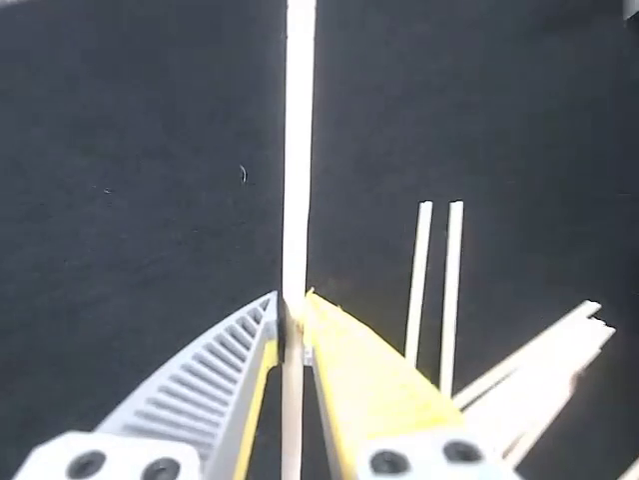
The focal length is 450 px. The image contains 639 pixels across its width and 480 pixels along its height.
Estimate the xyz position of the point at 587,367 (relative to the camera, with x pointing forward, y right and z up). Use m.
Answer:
(0.328, 0.201, -0.096)

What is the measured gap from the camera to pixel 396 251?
1.044 ft

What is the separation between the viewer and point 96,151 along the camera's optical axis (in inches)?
11.46

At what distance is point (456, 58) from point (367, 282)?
0.611ft

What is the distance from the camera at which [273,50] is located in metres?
0.322

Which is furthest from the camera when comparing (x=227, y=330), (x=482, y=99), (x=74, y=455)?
(x=482, y=99)

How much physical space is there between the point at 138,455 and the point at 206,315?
222 mm

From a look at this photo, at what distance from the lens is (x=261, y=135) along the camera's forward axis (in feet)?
1.022

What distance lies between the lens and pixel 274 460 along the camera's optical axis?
0.283 metres

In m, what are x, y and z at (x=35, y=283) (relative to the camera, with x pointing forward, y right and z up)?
(0.274, -0.164, -0.030)

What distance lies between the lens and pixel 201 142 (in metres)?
0.304

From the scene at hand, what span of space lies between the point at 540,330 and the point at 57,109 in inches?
14.20

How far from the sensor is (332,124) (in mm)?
323

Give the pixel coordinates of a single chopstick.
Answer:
[299, 151]

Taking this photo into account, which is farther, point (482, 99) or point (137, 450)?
point (482, 99)

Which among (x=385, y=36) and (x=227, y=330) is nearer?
(x=227, y=330)

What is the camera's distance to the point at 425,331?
313 mm

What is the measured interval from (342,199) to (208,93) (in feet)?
0.384
